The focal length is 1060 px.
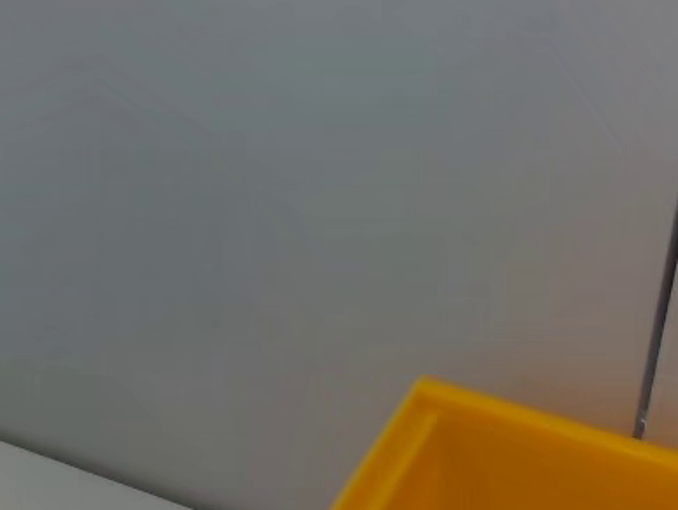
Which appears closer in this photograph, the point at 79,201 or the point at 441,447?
the point at 441,447

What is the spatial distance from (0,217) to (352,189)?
151mm

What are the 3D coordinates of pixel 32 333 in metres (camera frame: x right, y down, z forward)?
(-0.127, 0.032, 0.443)

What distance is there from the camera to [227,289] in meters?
0.394

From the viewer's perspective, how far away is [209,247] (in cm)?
38.7

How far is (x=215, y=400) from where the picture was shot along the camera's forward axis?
424 mm

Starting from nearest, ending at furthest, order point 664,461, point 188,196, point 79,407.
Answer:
point 664,461 < point 188,196 < point 79,407

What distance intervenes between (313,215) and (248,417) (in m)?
0.101

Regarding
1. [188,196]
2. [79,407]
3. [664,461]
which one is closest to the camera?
[664,461]

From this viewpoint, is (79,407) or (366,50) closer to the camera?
(366,50)

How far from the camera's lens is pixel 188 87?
0.354m

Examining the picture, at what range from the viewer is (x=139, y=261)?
0.400m

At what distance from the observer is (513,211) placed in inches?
13.13

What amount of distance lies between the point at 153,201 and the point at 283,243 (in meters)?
0.050

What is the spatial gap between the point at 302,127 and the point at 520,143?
72 mm

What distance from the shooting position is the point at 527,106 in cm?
31.5

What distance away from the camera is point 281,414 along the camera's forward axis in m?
0.415

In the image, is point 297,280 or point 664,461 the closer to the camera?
point 664,461

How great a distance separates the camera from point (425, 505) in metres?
0.333

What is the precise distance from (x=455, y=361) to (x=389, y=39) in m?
0.116

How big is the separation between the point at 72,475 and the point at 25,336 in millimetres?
68

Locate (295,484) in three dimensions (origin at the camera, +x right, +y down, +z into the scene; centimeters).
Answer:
(-1.7, 9.3, 43.2)

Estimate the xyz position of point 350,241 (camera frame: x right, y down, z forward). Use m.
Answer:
(0.004, -0.005, 0.364)
